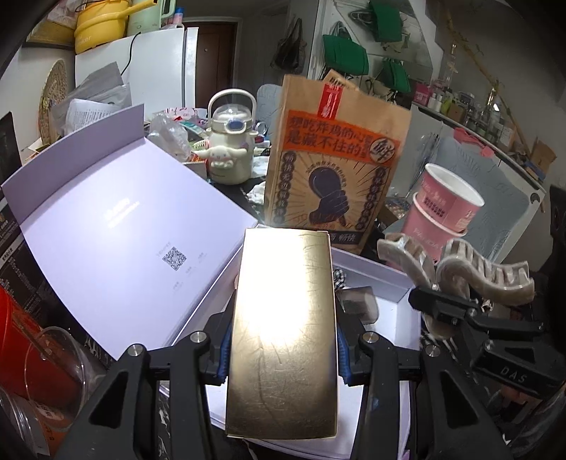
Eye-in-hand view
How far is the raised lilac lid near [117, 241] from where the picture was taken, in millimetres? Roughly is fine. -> approx. 168mm
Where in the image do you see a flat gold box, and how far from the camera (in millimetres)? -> [283, 329], 84mm
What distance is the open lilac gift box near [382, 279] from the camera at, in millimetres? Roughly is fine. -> approx. 259mm
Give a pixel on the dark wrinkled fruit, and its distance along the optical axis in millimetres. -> can't see any dark wrinkled fruit
